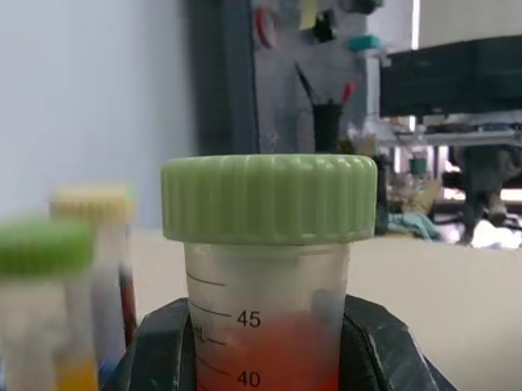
The green cap located at [234, 200] — how long is it in centimetres? -> Approx. 3cm
How far does the green cap located at [234, 200] lie from the point of view of this shot in centimetres? -> Approx. 7cm
For the green cap located at [234, 200], is its width over 2.3cm? Write 1 for yes and 0 for no. -> 0
